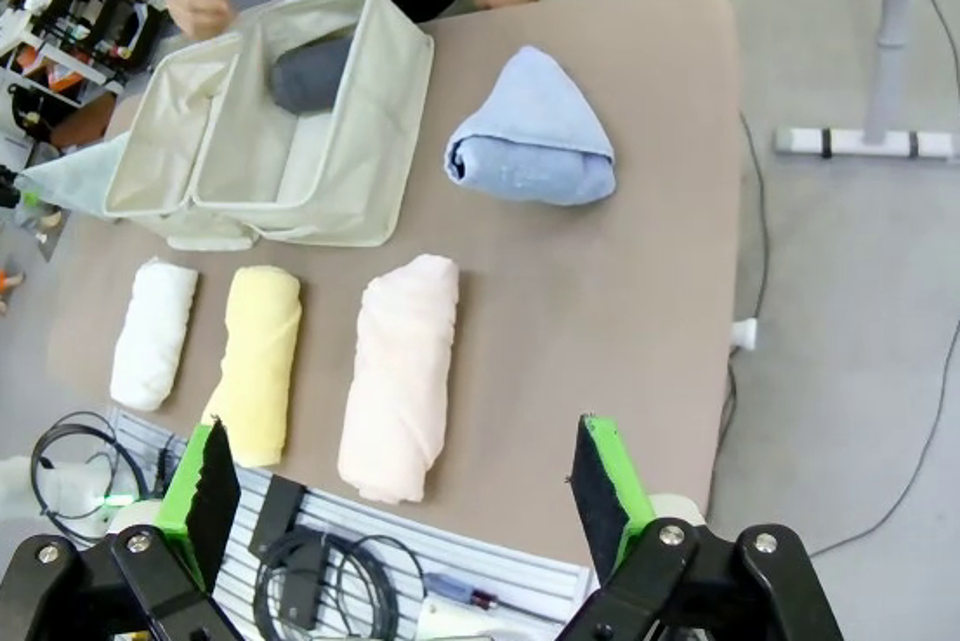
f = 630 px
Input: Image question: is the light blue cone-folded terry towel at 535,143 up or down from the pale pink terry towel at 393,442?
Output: up
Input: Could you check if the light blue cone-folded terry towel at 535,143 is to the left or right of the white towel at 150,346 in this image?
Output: right
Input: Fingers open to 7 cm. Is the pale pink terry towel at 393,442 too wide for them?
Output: yes
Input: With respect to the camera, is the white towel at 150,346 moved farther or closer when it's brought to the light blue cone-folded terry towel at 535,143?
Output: closer
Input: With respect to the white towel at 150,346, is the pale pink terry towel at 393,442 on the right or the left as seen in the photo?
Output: right
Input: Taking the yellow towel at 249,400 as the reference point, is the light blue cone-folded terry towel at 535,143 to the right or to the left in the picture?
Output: right
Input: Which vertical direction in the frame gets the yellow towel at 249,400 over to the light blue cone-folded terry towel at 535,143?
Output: up
